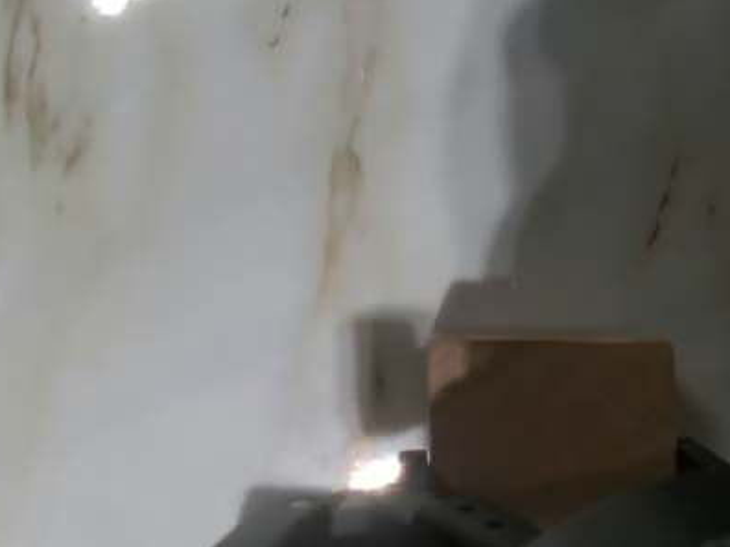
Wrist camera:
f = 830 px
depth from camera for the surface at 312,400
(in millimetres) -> 261 mm.
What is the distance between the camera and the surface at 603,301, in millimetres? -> 253 mm.
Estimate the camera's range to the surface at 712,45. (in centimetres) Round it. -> 25 cm.
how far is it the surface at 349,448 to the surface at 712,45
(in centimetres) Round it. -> 17 cm.
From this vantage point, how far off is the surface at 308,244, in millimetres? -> 262 mm.
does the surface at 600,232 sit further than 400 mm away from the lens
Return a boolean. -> False
